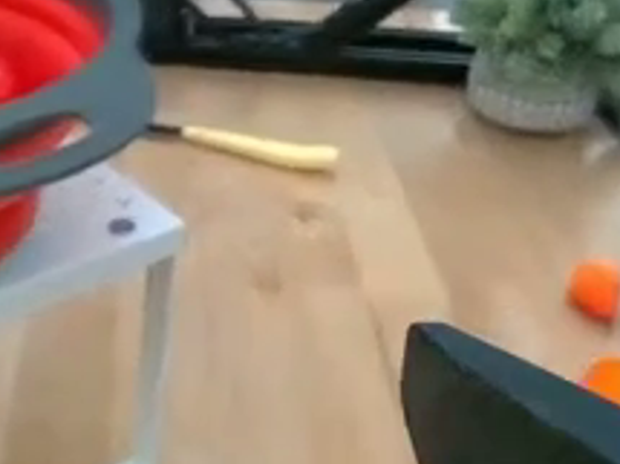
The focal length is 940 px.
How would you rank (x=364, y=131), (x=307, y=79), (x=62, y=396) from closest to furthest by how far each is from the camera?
(x=62, y=396) < (x=364, y=131) < (x=307, y=79)

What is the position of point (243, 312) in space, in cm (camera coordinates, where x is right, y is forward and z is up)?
(-3.8, 52.0, -4.4)

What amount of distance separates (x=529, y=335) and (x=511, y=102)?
0.798 feet

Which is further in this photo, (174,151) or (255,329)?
(174,151)

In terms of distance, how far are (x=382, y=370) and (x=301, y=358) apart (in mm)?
41

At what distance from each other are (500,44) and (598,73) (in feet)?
0.221

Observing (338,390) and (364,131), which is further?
(364,131)

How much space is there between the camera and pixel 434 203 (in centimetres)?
65.5

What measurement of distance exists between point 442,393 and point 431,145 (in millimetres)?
632

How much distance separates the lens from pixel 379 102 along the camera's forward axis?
2.543ft

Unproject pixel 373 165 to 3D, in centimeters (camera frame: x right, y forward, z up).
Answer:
(4.1, 68.5, 4.7)

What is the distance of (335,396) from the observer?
0.479 metres

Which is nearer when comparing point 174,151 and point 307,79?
point 174,151

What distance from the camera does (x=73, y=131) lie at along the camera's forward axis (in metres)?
0.226

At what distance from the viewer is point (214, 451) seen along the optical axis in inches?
17.01

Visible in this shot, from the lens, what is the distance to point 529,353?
538 millimetres

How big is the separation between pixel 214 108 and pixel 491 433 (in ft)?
2.124

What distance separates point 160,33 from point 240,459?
0.451 m

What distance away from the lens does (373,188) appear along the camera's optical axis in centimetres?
65.7

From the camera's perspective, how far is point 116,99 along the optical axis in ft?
0.763

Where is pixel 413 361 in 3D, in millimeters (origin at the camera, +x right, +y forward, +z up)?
(11, 110, -14)

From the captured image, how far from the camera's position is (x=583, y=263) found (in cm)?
58.0

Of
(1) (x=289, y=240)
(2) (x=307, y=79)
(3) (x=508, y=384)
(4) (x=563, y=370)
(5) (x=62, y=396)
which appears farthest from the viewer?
(2) (x=307, y=79)
